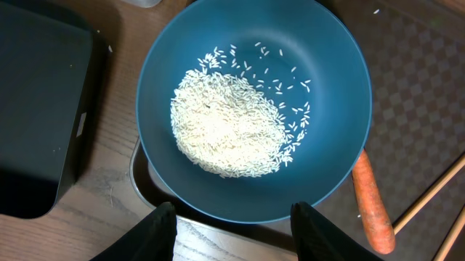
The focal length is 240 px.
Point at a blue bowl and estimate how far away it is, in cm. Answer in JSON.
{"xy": [294, 26], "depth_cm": 21.4}
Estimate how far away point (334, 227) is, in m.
0.070
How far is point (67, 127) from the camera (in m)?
0.235
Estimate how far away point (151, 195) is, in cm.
25.2
